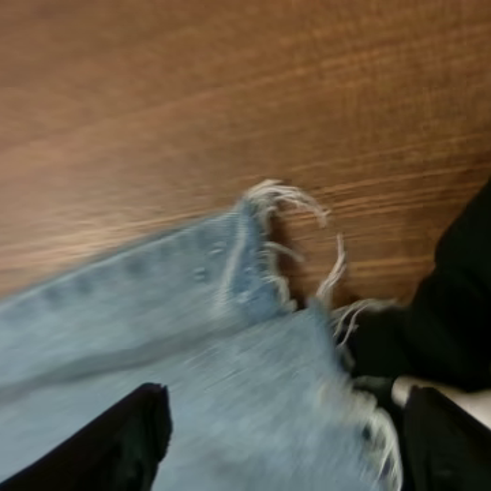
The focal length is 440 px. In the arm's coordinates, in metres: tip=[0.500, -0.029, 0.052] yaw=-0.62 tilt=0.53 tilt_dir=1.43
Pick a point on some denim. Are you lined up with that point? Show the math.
Denim: pixel (172, 314)
Spot straight below the gripper: (329, 355)
Error right in the picture ≈ -0.063 m
Error up in the picture ≈ 0.010 m
Picture right, in the arm's axes = (cos(yaw), sin(yaw)) = (cos(-0.62), sin(-0.62)) = (0.814, -0.581)
Picture up, in the arm's axes = (-sin(yaw), cos(yaw)) = (0.581, 0.814)
Move = error right × picture right + error up × picture up = -0.063 × (0.814, -0.581) + 0.010 × (0.581, 0.814) = (-0.045, 0.045) m
Target = tip + move = (0.500, -0.029) + (-0.045, 0.045) = (0.455, 0.016) m
Length of the move = √((-0.045)² + 0.045²) = 0.064 m
Lined up (within 0.02 m)? 0.064 ≥ 0.02, so no
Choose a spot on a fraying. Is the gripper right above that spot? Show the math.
Fraying: pixel (348, 313)
Spot straight below the gripper: (329, 355)
Error right in the picture ≈ 0.005 m
Error up in the picture ≈ 0.013 m
Picture right, in the arm's axes = (cos(yaw), sin(yaw)) = (cos(-0.62), sin(-0.62)) = (0.814, -0.581)
Picture up, in the arm's axes = (-sin(yaw), cos(yaw)) = (0.581, 0.814)
Move = error right × picture right + error up × picture up = 0.005 × (0.814, -0.581) + 0.013 × (0.581, 0.814) = (0.012, 0.008) m
Target = tip + move = (0.500, -0.029) + (0.012, 0.008) = (0.512, -0.021) m
Length of the move = √(0.012² + 0.008²) = 0.014 m
Lined up (within 0.02 m)? 0.014 < 0.02, so yes
